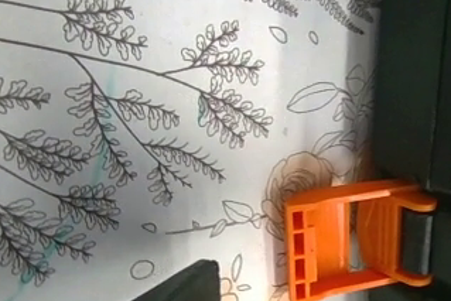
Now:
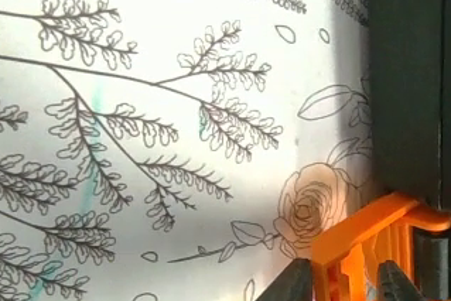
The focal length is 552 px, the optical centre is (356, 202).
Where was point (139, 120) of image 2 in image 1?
[145, 105]
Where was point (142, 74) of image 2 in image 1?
[150, 65]
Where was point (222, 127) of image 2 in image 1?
[218, 115]
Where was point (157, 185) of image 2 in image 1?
[159, 164]
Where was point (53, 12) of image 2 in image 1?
[76, 8]
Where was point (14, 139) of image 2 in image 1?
[38, 116]
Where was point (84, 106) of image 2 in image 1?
[98, 91]
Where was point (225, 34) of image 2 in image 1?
[224, 33]
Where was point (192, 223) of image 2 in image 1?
[188, 200]
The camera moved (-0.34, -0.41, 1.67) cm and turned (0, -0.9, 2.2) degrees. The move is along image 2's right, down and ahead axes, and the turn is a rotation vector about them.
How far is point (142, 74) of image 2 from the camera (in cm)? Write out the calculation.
Match in image 1: (150, 65)
Lens distortion: small
With the camera's turn undone = (150, 65) rotated by (0, 0.9, -2.2) degrees = (155, 74)
Shift in x = 155 - 142 = 13 px
Pixels from centre = 155 - 356 = -201 px
Depth = (focal length * move right - pixels from centre * move ahead) / shift = (552 * (-0.34) - (-201) * 1.67) / 13 = (-187.68 - (-335.67)) / 13 = 147.99 / 13 = 11.4 cm
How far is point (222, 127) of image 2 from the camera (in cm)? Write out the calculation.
Match in image 1: (218, 115)
Lens distortion: small
With the camera's turn undone = (218, 115) rotated by (0, 0.9, -2.2) degrees = (224, 121)
Shift in y = 121 - 127 = -6 px, too small to triangulate
Depth by eye ~ 13.3 cm
